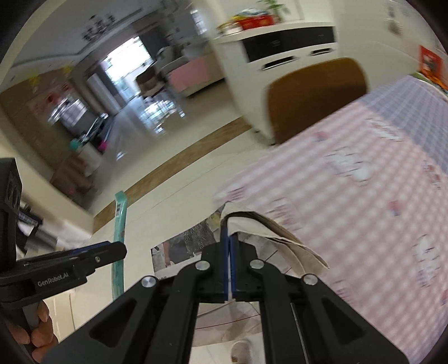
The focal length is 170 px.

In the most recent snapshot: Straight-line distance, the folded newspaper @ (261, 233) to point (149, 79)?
Approx. 10.3 feet.
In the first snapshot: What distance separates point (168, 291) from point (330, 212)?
Approx. 0.7 feet.
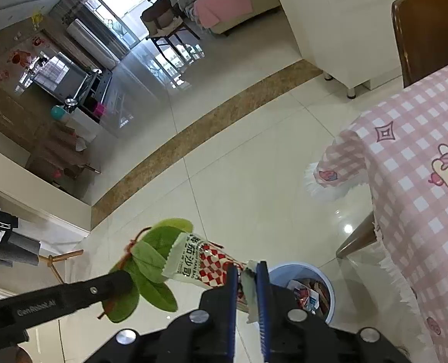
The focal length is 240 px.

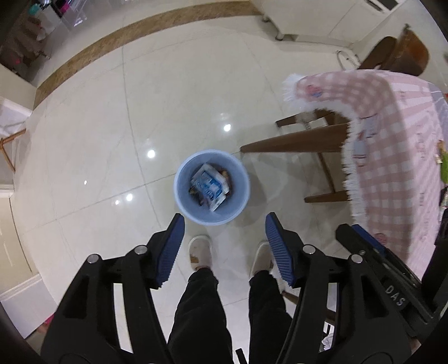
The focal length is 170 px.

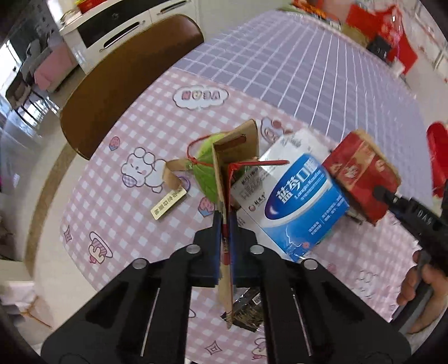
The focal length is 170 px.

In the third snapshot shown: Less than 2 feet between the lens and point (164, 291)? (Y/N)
N.
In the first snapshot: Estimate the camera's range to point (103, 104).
Approx. 13.1 feet.
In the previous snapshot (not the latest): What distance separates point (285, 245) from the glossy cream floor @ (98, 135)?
Approx. 3.4 feet.
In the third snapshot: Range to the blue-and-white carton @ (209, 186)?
Approx. 2.4 feet.
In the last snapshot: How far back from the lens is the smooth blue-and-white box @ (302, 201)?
Approx. 0.6 feet.
